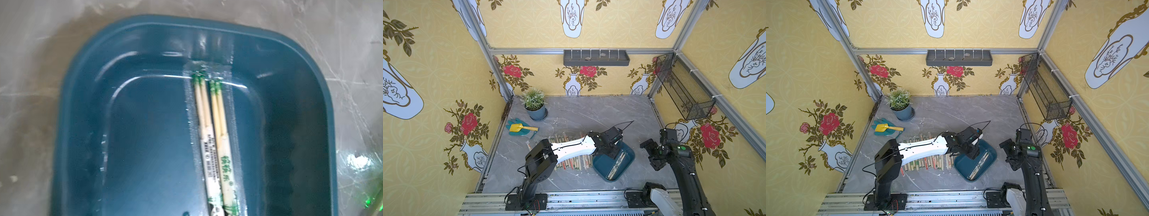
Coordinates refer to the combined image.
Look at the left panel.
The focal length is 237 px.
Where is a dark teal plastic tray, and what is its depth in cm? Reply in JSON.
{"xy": [77, 145], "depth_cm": 14.0}
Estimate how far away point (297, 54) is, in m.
0.151
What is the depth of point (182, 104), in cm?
19.4
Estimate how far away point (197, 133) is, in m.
0.196
